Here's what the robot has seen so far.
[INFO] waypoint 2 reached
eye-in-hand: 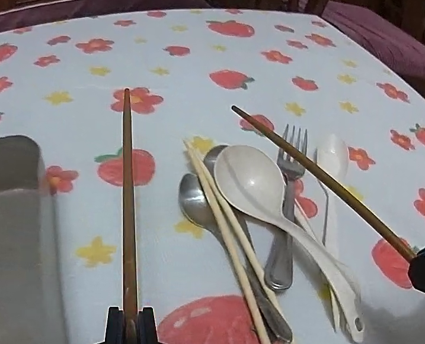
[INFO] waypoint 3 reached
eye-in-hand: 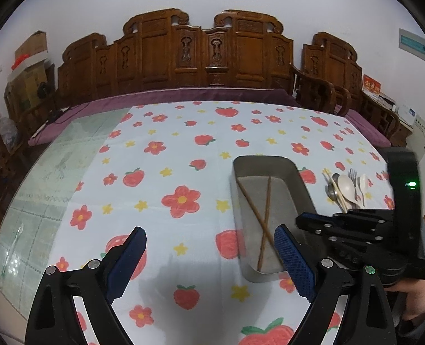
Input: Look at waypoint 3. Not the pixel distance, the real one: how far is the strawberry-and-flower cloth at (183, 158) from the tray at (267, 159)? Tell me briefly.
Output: Just about 0.188 m.
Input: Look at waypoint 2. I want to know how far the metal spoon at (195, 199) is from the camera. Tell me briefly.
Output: Approximately 0.268 m.
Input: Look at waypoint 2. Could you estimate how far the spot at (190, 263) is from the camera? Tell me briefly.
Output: The camera is 0.241 m from the spot at (190, 263).
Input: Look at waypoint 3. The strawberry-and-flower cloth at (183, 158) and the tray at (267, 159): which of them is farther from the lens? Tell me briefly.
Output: Probably the strawberry-and-flower cloth.
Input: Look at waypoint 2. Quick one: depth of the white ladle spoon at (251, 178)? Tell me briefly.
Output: 0.283 m or so.
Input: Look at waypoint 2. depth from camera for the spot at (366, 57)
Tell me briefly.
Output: 0.593 m from the camera.
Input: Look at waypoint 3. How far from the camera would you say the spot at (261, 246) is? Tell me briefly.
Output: Depth: 0.243 m.
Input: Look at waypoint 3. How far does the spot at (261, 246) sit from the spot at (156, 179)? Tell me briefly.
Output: I get 0.237 m.
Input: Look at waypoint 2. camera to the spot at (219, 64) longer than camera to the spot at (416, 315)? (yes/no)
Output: yes
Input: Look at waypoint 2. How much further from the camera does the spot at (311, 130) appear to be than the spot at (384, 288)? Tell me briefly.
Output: I'd say 0.134 m.
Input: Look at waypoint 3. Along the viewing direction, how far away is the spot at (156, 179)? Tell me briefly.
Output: 0.344 m or so.
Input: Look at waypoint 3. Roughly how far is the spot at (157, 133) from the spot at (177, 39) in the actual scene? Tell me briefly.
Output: They're about 1.019 m apart.
